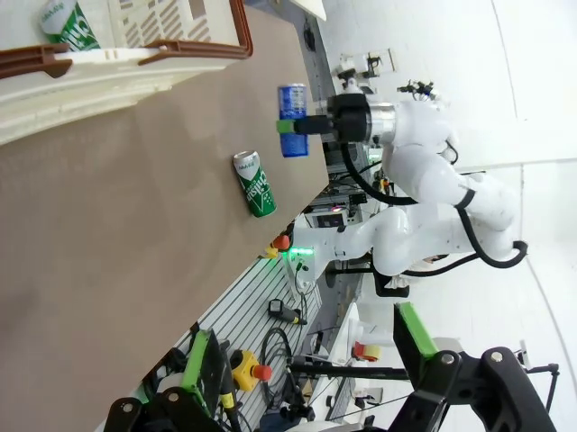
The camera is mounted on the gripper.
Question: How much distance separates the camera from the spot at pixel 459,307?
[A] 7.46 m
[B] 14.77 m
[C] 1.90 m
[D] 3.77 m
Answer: [D]

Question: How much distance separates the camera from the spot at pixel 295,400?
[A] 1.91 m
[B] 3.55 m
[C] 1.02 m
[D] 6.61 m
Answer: [C]

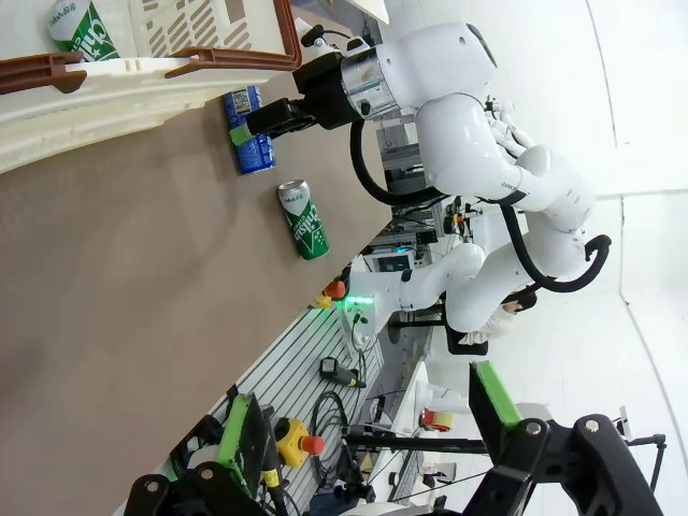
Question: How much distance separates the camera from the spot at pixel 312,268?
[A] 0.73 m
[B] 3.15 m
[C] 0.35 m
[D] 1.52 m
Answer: [A]

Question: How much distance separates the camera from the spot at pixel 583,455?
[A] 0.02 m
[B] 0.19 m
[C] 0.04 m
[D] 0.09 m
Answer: [D]

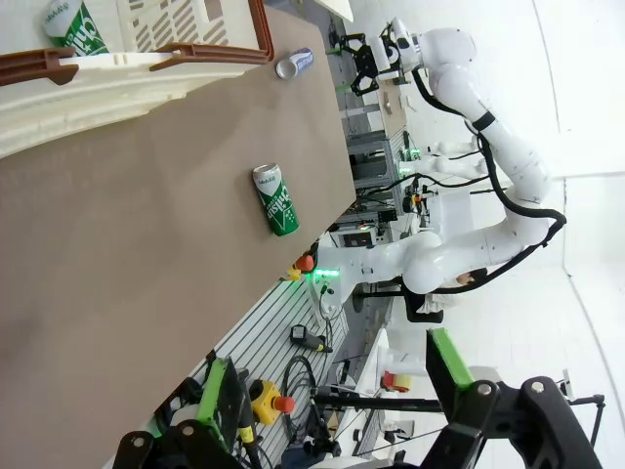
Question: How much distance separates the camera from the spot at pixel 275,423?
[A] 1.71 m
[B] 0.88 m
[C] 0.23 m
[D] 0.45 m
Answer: [B]

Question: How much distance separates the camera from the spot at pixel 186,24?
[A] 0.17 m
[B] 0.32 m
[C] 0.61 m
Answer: [B]

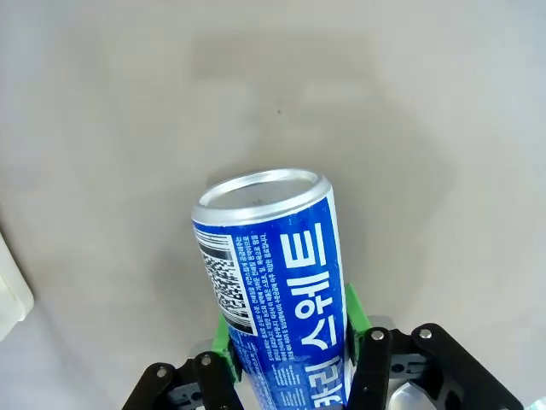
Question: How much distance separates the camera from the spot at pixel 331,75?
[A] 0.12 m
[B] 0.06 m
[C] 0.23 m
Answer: [A]

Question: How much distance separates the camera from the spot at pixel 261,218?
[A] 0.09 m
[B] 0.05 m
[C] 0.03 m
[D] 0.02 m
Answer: [A]

